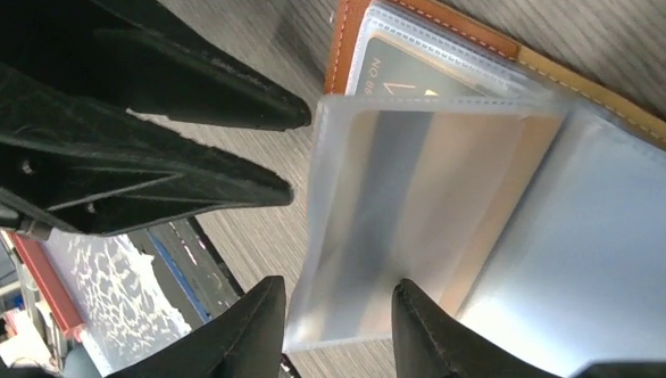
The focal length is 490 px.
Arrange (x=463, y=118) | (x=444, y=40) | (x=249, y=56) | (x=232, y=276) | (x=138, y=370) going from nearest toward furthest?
(x=138, y=370)
(x=463, y=118)
(x=444, y=40)
(x=249, y=56)
(x=232, y=276)

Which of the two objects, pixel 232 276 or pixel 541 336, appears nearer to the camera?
pixel 541 336

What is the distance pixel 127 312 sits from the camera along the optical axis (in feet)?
1.599

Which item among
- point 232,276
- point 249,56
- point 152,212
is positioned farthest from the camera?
point 232,276

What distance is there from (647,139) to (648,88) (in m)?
0.012

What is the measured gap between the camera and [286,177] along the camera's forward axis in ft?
0.722

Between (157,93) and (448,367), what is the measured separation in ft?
0.471

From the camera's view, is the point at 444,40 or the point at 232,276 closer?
the point at 444,40

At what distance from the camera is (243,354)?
0.087m

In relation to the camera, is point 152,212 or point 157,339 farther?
point 157,339

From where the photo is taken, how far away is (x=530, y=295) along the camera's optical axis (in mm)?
138

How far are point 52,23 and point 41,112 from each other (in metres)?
0.043

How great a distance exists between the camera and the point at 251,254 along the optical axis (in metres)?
0.268

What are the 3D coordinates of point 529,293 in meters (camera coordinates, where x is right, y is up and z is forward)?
(0.057, -0.030, 0.138)

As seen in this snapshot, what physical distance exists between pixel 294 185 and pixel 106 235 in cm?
7.8

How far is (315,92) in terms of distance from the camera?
188 mm

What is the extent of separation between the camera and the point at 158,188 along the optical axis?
0.169 m

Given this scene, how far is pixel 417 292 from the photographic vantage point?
124 mm

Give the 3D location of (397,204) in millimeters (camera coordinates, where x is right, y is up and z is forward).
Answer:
(15, -4, 118)

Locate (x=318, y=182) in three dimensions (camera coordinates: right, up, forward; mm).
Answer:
(-3, 1, 108)

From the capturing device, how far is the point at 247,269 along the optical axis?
0.912 feet

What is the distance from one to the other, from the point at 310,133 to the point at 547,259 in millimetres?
103

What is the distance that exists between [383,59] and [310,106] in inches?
2.19
